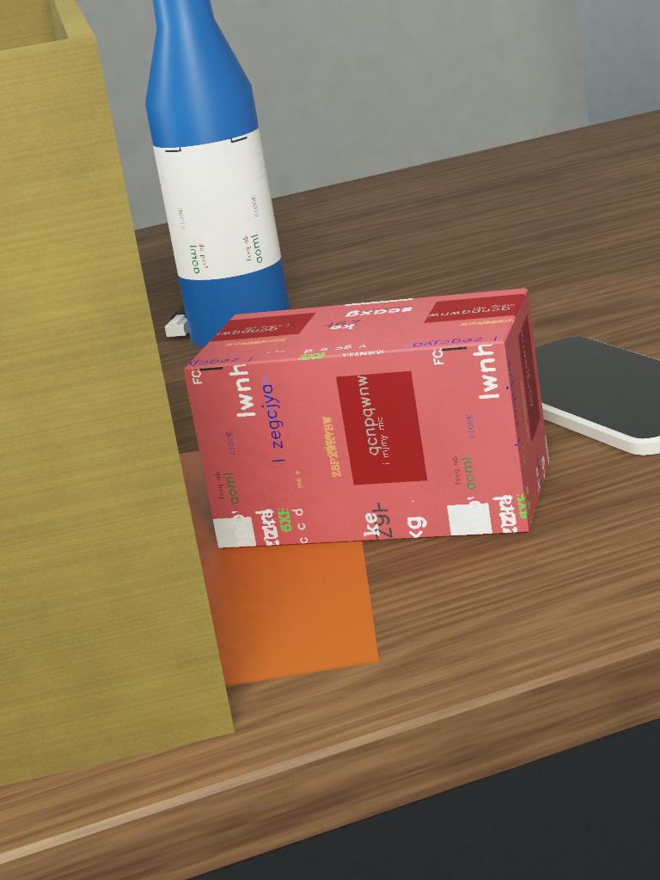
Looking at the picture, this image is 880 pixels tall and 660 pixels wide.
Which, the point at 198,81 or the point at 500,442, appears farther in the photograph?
the point at 198,81

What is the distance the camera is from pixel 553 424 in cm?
76.4

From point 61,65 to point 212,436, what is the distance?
0.732 ft

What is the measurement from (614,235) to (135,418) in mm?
619

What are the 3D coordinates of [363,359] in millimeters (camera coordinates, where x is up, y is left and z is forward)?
(30, -12, 643)

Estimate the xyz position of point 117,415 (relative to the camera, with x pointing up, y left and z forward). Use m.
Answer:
(0.007, 0.063, 0.506)

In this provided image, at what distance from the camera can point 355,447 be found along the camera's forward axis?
657 mm

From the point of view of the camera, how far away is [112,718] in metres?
0.54

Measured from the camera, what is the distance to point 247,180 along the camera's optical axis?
37.08 inches

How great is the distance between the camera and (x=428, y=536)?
2.178 ft

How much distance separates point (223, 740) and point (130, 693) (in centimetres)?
3.4

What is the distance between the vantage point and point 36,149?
1.571 ft

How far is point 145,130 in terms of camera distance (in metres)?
4.20

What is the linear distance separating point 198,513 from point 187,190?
27.0 cm

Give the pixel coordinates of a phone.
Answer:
[601,393]

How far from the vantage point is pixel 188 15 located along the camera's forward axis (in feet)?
3.02

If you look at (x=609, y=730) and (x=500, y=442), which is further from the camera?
(x=500, y=442)

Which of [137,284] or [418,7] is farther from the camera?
[418,7]
